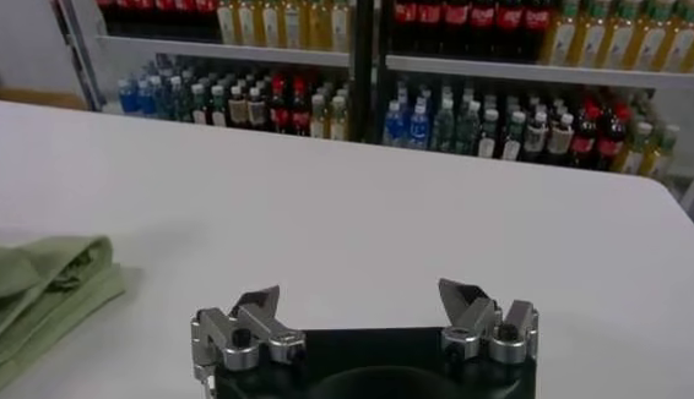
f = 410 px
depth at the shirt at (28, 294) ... 32.5 cm
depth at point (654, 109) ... 125.0 cm
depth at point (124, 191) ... 48.1 cm
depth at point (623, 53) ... 108.5 cm
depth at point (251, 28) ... 127.0 cm
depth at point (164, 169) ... 52.3 cm
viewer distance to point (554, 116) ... 122.9 cm
